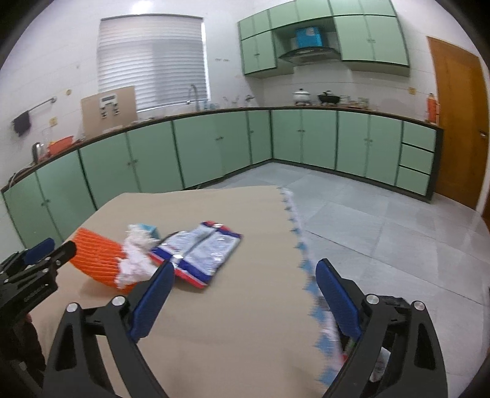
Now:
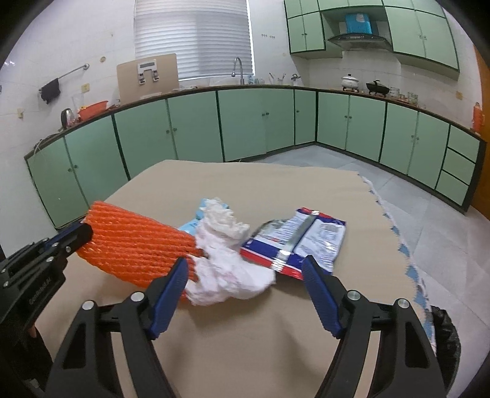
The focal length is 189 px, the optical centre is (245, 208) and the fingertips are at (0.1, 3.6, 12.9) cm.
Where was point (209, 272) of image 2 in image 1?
[127, 265]
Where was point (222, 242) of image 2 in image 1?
[137, 250]
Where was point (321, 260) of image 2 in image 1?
[204, 265]
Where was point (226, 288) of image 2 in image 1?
[136, 272]
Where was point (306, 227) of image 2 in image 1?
[202, 238]
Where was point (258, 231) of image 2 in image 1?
[163, 241]
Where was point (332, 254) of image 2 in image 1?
[217, 262]
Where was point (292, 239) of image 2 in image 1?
[186, 248]
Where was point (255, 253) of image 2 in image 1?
[158, 258]
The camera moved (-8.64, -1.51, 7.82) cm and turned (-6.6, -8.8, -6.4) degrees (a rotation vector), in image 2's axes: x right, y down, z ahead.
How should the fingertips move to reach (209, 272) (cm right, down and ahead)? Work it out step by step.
In image 1: (127, 265)
Lens distortion: too large to triangulate
Depth by eye ~ 14.3 cm
Right of the camera ~ -2.8 cm
Down from the camera ~ 5.1 cm
Offset = (right, down, depth) - fingertips = (-2.8, 5.1, 14.3) - (0.1, 3.6, 12.9) = (-2.9, 1.5, 1.4) cm
If I closed now, would that point be between the fingertips? maybe
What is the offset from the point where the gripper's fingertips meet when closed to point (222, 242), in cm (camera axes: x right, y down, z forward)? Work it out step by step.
In image 1: (137, 250)
Lens distortion: too large to triangulate
Depth by eye ~ 17.2 cm
Right of the camera = (x - centre x) * depth / focal length = (222 - 245) * 17.2 / 189 = -2.1 cm
Down from the camera = (y - centre y) * depth / focal length = (242 - 208) * 17.2 / 189 = 3.1 cm
Offset = (right, down, depth) - fingertips = (-2.1, 3.1, 17.2) - (0.1, 3.6, 12.9) = (-2.2, -0.5, 4.3) cm
If I closed now, would that point be between the fingertips? no
